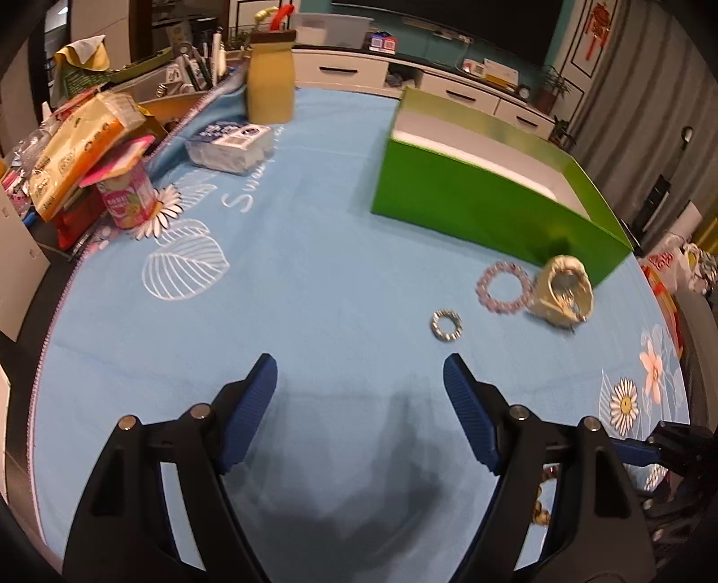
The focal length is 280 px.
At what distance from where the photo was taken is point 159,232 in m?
0.19

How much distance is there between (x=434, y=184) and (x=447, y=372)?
0.14m

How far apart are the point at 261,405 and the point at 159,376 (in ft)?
0.29

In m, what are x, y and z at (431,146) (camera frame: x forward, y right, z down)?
(0.334, 0.099, -0.187)

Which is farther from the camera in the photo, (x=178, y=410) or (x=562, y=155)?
(x=562, y=155)

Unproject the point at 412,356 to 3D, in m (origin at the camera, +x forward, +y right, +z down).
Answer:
(0.163, 0.033, 0.044)

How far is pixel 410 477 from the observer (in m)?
0.12

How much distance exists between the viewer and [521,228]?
0.670 ft

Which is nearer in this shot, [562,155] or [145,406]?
[145,406]

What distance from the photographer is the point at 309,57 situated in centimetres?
121.6

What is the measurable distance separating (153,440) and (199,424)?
0.75 inches

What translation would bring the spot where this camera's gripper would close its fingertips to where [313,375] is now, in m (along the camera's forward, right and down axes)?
(0.017, -0.025, 0.016)

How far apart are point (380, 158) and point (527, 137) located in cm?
22.4

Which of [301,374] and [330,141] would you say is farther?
[330,141]

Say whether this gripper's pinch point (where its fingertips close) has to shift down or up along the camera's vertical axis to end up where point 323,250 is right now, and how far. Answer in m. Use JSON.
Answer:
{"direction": "up", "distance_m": 0.059}

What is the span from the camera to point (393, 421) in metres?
0.14

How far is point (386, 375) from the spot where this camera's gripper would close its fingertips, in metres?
0.03

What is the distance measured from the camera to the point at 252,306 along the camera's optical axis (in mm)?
165

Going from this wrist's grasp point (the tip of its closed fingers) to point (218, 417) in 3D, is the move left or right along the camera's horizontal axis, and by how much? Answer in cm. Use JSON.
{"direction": "left", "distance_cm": 4.3}

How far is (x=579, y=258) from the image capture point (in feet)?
0.68

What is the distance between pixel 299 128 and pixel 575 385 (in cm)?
41.8

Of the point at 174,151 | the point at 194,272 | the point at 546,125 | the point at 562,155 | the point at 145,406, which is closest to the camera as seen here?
the point at 145,406

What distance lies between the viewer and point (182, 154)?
0.768ft

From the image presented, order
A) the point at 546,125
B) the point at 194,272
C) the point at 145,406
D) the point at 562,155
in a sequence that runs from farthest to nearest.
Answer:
the point at 546,125
the point at 562,155
the point at 194,272
the point at 145,406

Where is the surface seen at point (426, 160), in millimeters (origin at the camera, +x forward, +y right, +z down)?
(180, 48, -89)

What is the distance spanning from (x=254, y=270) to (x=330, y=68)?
67.93 inches

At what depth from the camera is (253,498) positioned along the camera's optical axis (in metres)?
0.10
